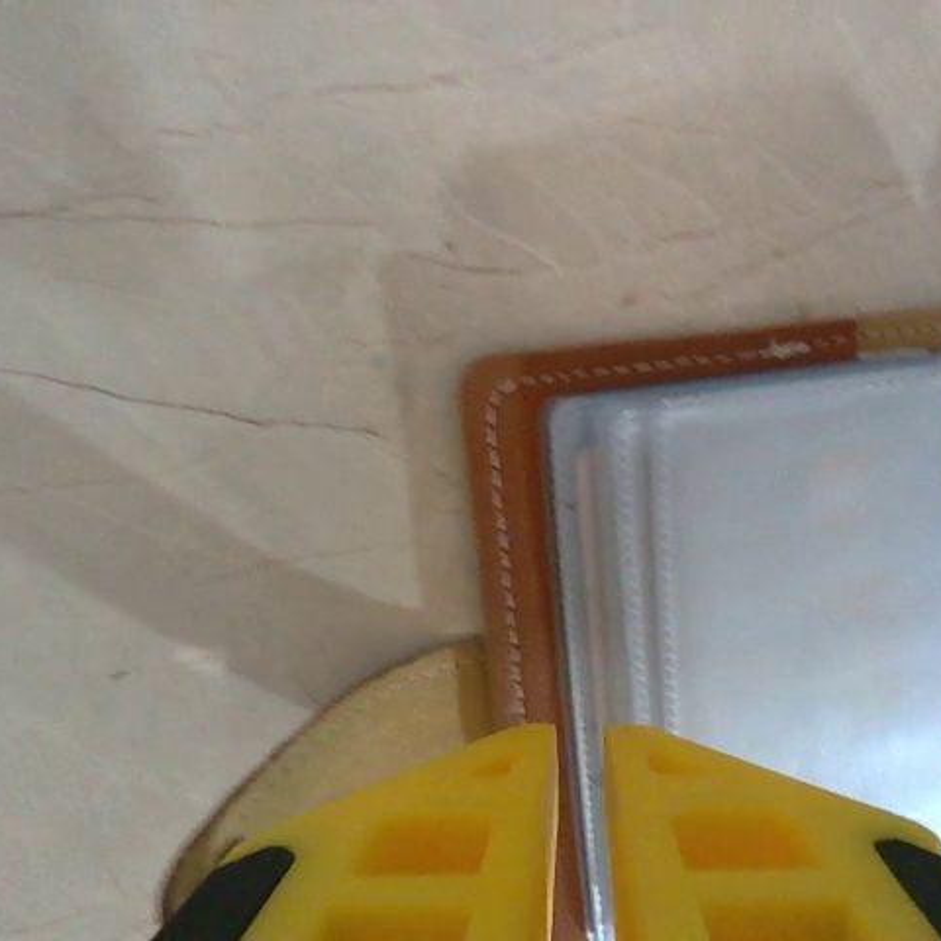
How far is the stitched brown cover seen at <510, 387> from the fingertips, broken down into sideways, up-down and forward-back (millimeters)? 9 millimetres to the left, 37 millimetres up and 31 millimetres forward, gripper frame.
